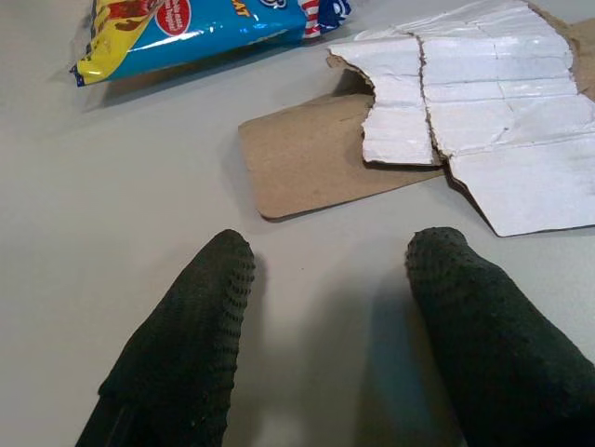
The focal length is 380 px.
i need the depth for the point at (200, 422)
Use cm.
6.5 centimetres
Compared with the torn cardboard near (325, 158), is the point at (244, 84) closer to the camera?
no
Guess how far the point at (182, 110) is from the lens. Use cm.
18.1 centimetres
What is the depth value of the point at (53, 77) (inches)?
9.4 inches
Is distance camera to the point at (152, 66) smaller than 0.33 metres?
yes
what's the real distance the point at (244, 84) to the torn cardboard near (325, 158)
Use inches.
3.2 inches
